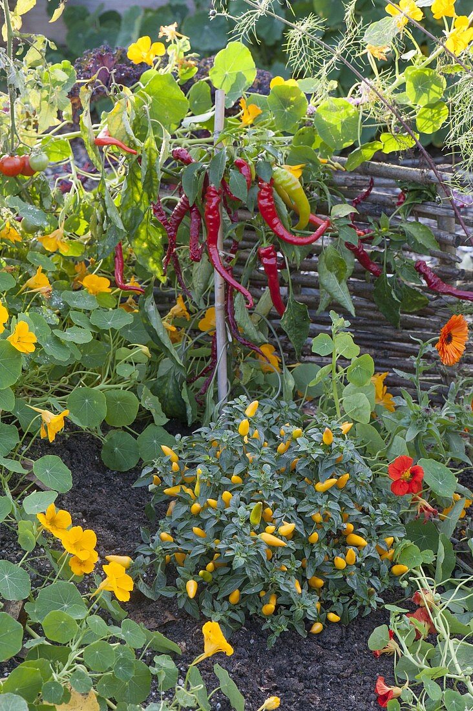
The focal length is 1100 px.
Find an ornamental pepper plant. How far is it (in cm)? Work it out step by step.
Pixel: (269, 521)
Opposite edges: (137, 483), (393, 549)
Apparent size = √((393 - 137)² + (549 - 483)²) = 264 px
Real size ≈ 31.6 cm
Depth = focal length × real size / apparent size = 1100 × 31.6 / 264 = 131.7 cm
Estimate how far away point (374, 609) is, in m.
1.35
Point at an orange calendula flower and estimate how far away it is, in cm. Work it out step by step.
Pixel: (452, 340)
Opposite edges: (446, 364), (459, 313)
Apparent size = √((459 - 446)² + (364 - 313)²) = 53 px
Real size ≈ 7.1 cm
Depth = focal length × real size / apparent size = 1100 × 7.1 / 53 = 147.4 cm
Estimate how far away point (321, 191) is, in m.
1.62
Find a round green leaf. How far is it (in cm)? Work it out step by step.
Pixel: (120, 450)
Opposite edges: (115, 430), (125, 470)
Apparent size = √((125 - 115)² + (470 - 430)²) = 41 px
Real size ≈ 5.6 cm
Depth = focal length × real size / apparent size = 1100 × 5.6 / 41 = 150.2 cm
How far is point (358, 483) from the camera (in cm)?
133.8
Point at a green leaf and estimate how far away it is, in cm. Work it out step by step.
Pixel: (233, 71)
Opposite edges: (227, 106), (238, 42)
Apparent size = √((238 - 227)² + (106 - 42)²) = 65 px
Real size ≈ 8.9 cm
Depth = focal length × real size / apparent size = 1100 × 8.9 / 65 = 150.6 cm
